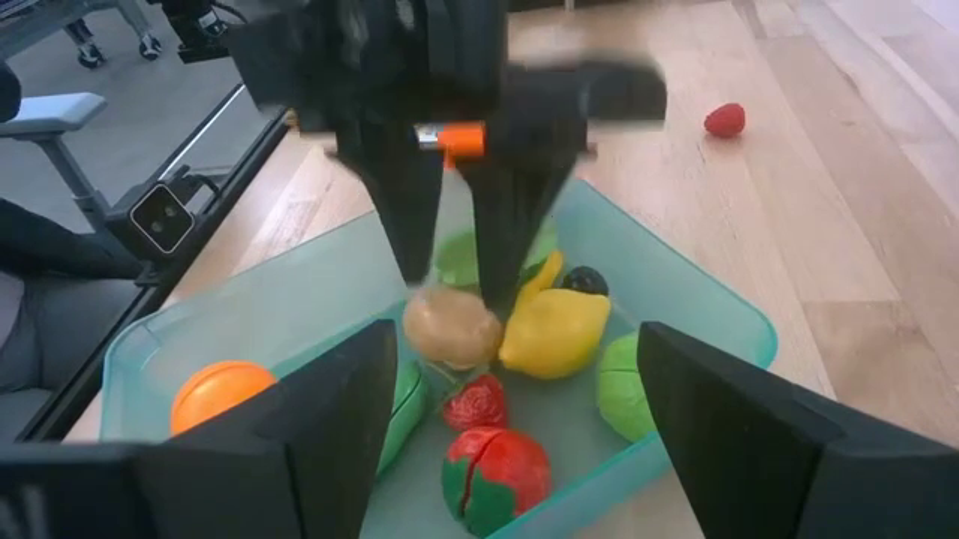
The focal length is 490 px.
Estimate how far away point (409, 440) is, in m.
0.24
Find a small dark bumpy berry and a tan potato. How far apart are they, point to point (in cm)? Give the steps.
Small dark bumpy berry: at (585, 279), depth ≈ 27.3 cm
Tan potato: at (454, 330), depth ≈ 24.5 cm
Offset across the image ≈ 7.6 cm
Depth offset = 27.3 − 24.5 = 2.8 cm
Straight-line distance = √(offset across the image² + depth offset²) = √(7.6² + 2.8²) = 8.1 cm
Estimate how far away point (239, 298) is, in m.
0.26
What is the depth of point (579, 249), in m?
0.29
